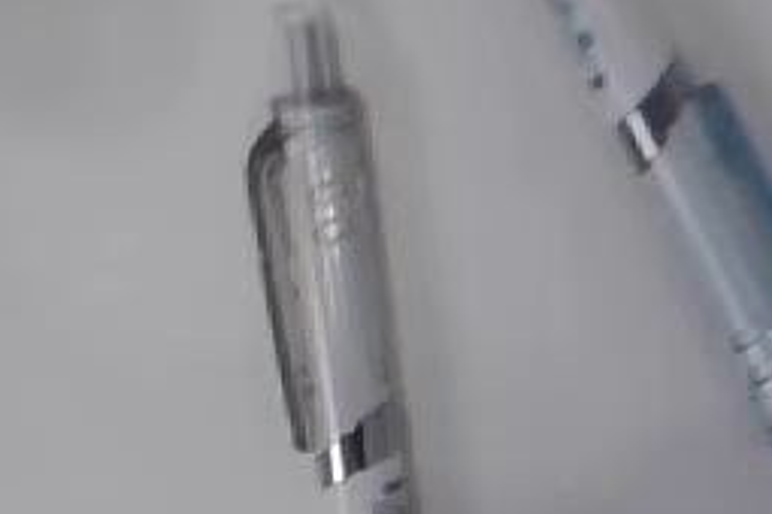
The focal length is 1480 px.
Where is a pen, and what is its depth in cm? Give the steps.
Pixel: (712, 188)
Endpoints: (622, 141), (722, 91)
Size in pixels = sqrt((722 - 622)^2 + (141 - 91)^2) = 112 px
Actual size: about 1.4 cm
Depth = focal length * actual size / size in pixels = 1480 * 1.4 / 112 = 18.5 cm
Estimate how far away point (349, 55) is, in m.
0.201
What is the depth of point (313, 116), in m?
0.203
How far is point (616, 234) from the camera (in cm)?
20.1
